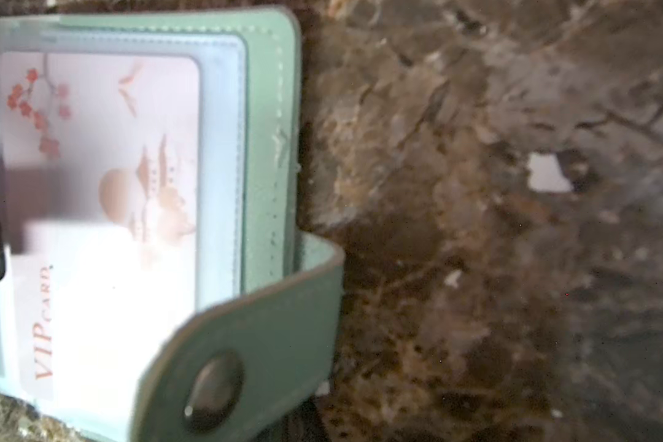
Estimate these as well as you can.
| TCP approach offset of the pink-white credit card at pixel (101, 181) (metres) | 0.024 |
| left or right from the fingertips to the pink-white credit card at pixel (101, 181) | left |
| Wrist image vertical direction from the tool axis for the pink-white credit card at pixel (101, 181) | up |
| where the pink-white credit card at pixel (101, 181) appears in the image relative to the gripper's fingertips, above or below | above |
